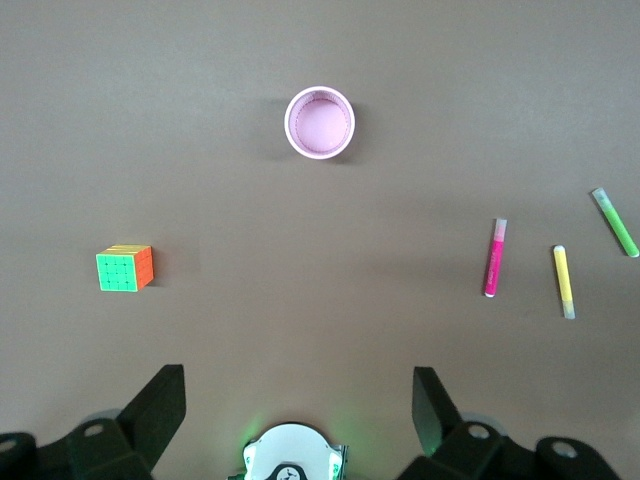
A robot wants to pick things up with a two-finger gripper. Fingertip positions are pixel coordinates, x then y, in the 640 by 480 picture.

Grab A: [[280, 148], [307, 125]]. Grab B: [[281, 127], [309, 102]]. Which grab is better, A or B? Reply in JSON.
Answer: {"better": "A", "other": "finger_hits_object"}

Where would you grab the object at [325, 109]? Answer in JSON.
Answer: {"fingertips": [[283, 108], [321, 164]]}

